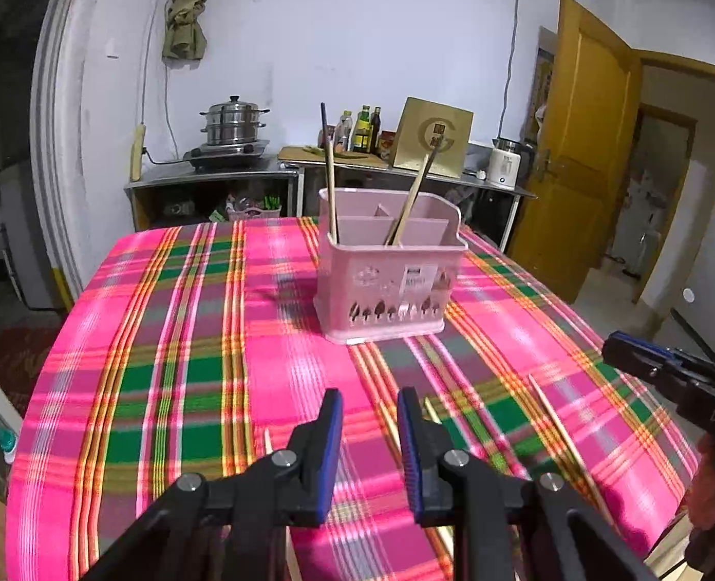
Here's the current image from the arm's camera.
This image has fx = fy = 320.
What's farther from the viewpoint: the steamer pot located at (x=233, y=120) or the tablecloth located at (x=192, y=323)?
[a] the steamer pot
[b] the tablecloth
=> a
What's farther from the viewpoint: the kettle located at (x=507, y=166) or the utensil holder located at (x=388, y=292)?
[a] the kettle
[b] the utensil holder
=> a
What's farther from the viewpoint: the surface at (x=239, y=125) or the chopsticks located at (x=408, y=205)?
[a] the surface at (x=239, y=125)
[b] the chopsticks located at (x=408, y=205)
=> a
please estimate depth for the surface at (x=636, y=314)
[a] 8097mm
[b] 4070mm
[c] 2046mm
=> c
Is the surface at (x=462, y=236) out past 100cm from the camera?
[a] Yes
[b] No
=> b
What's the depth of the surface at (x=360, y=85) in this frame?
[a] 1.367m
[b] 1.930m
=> a
